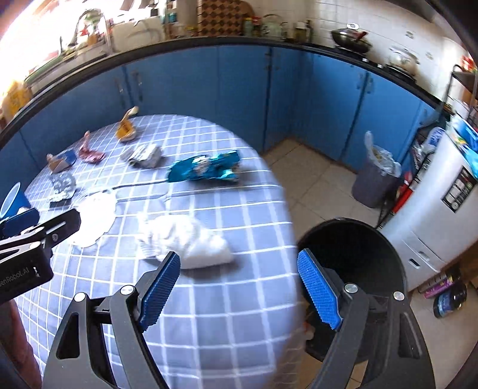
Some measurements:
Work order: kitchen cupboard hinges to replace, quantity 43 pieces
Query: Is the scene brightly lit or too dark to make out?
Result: The scene is brightly lit and easy to make out.
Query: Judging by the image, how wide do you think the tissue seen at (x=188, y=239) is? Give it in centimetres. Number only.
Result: 4.6
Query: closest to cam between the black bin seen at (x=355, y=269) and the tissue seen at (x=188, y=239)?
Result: tissue
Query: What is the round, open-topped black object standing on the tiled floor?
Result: It is a black bin.
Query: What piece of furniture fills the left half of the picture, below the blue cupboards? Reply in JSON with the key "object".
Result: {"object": "table"}
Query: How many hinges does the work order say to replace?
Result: 43 pieces
